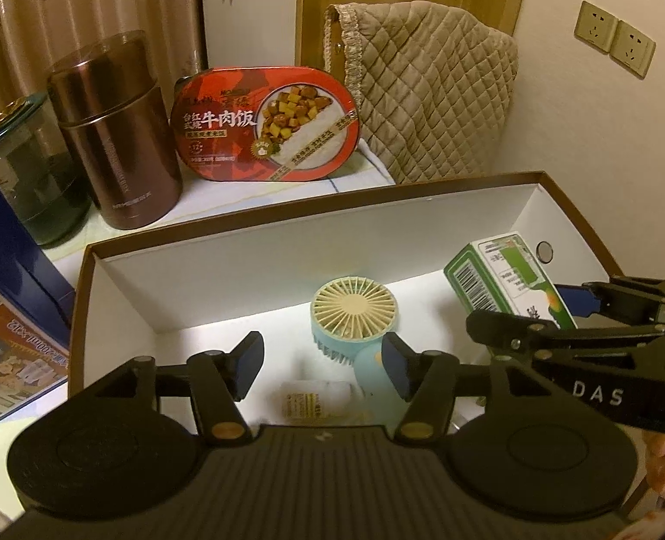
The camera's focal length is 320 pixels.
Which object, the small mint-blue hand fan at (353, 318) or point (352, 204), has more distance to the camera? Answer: The small mint-blue hand fan at (353, 318) is further away.
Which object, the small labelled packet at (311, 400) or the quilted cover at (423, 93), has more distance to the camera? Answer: The quilted cover is further away.
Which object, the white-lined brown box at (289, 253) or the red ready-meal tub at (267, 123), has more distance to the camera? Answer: The red ready-meal tub is further away.
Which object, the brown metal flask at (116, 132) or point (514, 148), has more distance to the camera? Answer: Point (514, 148) is further away.
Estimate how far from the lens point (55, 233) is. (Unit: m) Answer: I'd say 0.266 m.
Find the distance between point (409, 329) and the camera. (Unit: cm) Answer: Roughly 26.3 cm from the viewpoint.
